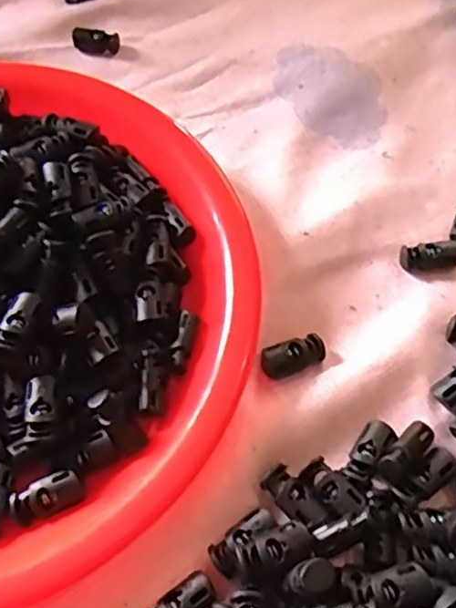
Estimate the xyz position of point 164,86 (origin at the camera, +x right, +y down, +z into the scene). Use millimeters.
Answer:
(-37, -127, 374)

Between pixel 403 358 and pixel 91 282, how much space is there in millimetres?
138

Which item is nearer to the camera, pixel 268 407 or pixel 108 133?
pixel 268 407

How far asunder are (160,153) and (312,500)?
0.177 metres

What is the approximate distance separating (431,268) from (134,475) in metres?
0.168

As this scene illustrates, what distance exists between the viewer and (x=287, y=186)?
330mm

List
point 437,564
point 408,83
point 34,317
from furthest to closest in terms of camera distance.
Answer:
point 408,83 > point 34,317 > point 437,564

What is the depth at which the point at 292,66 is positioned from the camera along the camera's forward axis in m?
0.374

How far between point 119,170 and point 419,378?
0.556ft

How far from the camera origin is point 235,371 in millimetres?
261

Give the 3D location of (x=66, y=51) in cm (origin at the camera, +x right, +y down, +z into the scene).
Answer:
(-9.6, -15.0, 38.0)

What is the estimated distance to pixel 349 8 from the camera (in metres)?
0.409

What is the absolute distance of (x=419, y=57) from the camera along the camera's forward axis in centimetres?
38.1

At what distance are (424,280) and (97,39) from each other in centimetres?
23.7

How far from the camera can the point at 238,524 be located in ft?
0.804

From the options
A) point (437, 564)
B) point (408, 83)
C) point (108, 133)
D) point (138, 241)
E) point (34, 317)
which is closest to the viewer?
point (437, 564)

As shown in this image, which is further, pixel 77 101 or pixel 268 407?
pixel 77 101

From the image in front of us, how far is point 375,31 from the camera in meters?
0.390

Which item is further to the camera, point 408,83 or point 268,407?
point 408,83

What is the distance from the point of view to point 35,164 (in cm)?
28.8

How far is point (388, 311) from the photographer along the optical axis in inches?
11.72

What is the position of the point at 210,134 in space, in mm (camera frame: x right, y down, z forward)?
(-10, -94, 353)

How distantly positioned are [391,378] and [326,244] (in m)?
0.074
